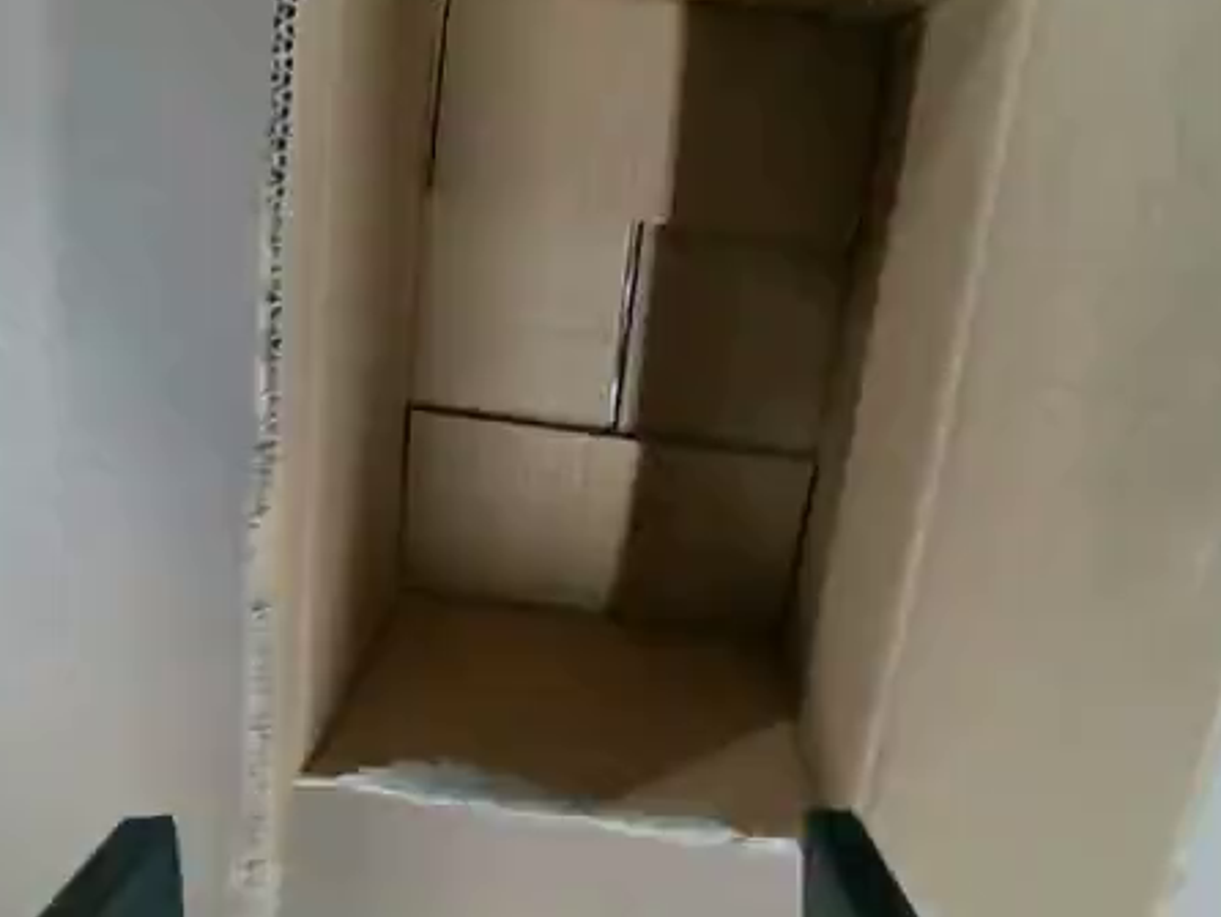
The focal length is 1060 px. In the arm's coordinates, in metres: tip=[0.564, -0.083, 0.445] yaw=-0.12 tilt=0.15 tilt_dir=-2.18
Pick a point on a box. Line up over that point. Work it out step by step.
Box: at (819, 305)
Spot straight below the gripper: (600, 356)
Offset right in the image ≈ 0.116 m
Offset up in the image ≈ 0.027 m
Image right, in the arm's axes = (cos(yaw), sin(yaw)) = (cos(-0.12), sin(-0.12)) = (0.993, -0.120)
Image up, in the arm's axes = (-sin(yaw), cos(yaw)) = (0.120, 0.993)
Move = offset right × image right + offset up × image up = 0.116 × (0.993, -0.120) + 0.027 × (0.120, 0.993) = (0.118, 0.013) m
Target = tip + move = (0.564, -0.083) + (0.118, 0.013) = (0.682, -0.070) m
Distance to move = √(0.118² + 0.013²) = 0.119 m
Lined up before the move (within 0.02 m)? 0.119 ≥ 0.02, so no
